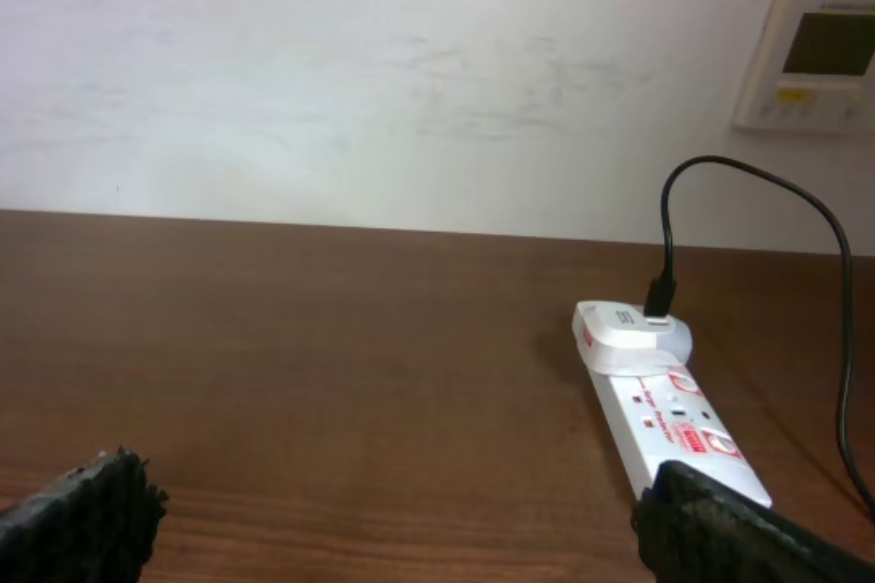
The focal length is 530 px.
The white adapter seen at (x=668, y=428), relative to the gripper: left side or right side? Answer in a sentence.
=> The answer is right.
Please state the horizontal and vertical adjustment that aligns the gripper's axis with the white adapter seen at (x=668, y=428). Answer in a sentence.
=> Shift 158 mm to the right and 134 mm down.
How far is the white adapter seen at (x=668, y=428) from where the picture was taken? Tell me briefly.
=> 312 mm from the camera.
